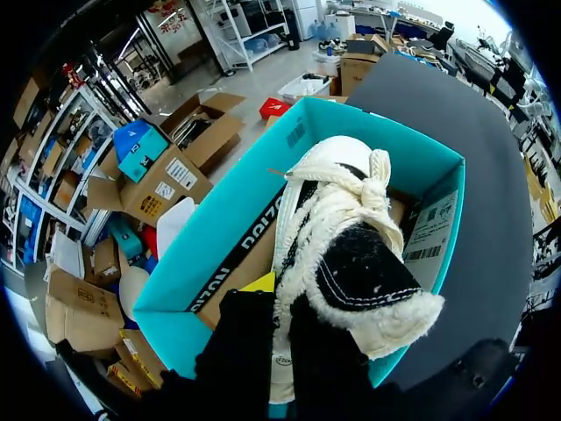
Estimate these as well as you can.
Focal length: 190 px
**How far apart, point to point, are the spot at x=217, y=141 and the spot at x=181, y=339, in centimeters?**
124.9cm.

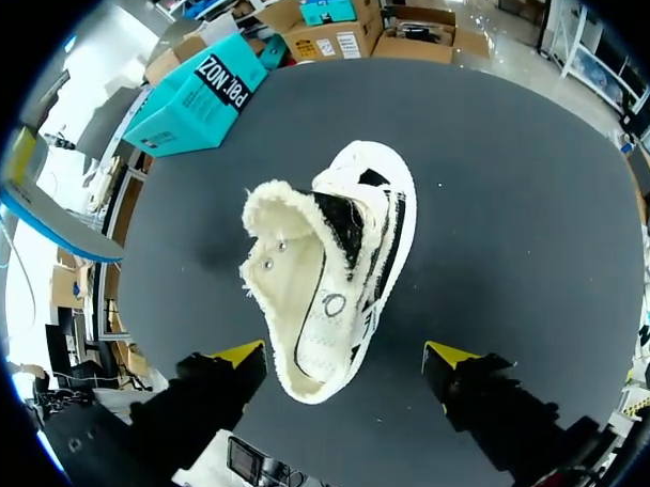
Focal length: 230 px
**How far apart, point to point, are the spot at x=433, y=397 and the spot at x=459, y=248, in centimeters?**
15.9cm.

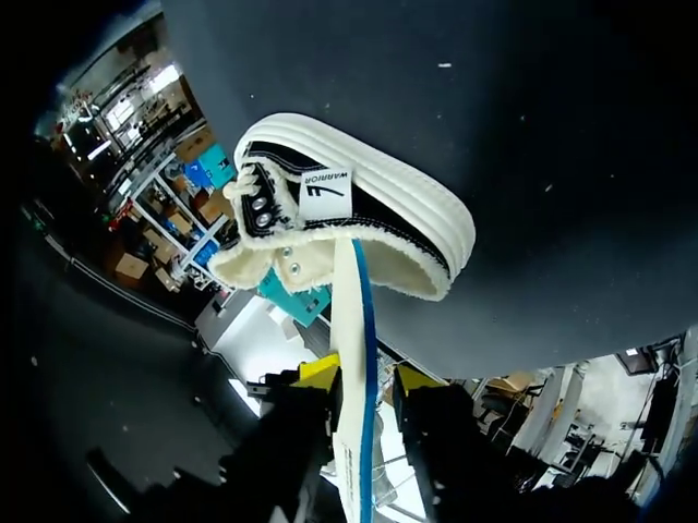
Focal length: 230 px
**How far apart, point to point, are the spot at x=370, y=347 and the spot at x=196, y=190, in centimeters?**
320.3cm.

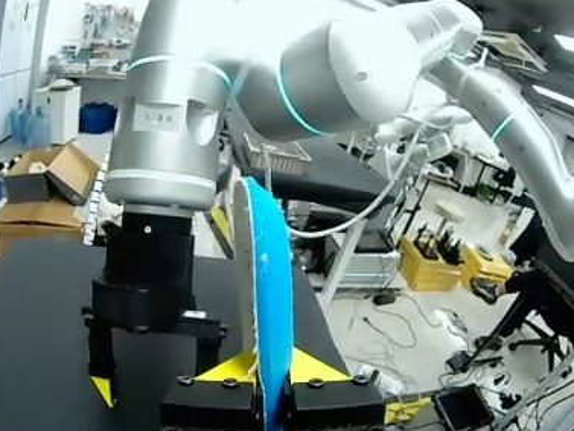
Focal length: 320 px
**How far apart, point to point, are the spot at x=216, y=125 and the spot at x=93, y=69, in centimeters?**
432.2cm.

